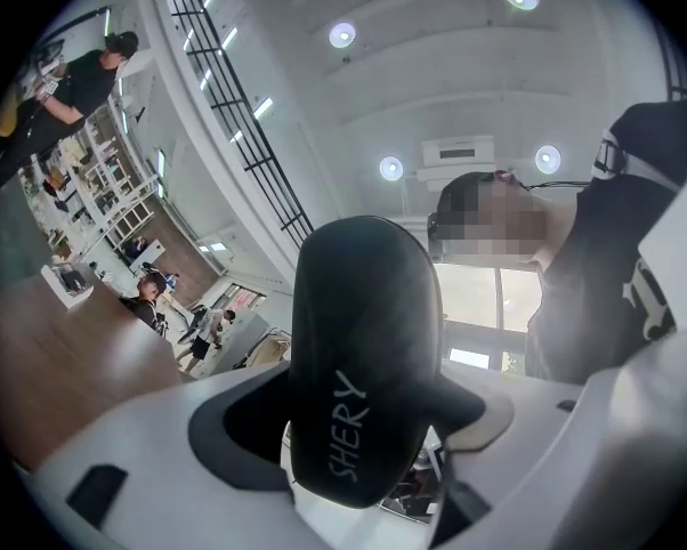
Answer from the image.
[INFO] depth of pixel 316,143: 3.62 m
[INFO] pixel 404,135 depth from viewpoint: 2.94 m
[INFO] less depth (pixel 438,191 vs pixel 260,266): pixel 438,191
[INFO] pixel 372,159 depth (from camera): 3.72 m
